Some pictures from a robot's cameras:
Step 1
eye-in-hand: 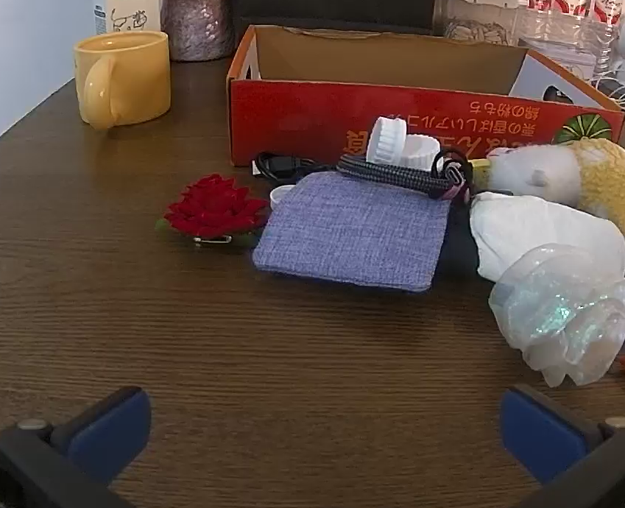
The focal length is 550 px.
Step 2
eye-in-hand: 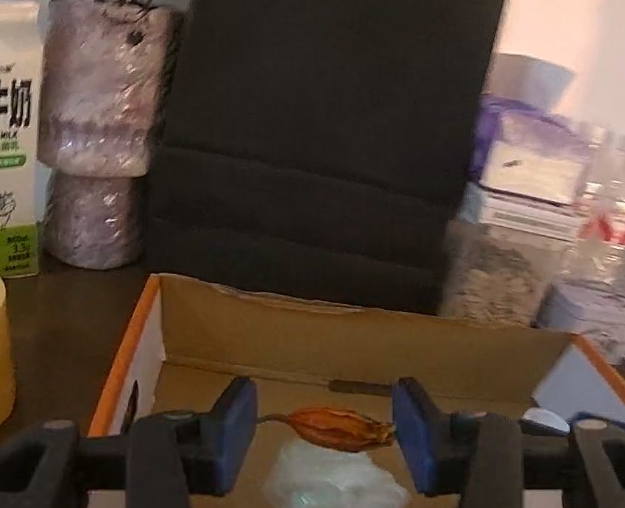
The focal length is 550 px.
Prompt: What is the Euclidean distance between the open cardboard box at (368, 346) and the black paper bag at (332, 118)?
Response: 18.6 cm or so.

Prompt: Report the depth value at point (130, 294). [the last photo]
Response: Maybe 46.4 cm.

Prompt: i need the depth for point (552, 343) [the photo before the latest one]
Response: Somewhere near 21.9 cm.

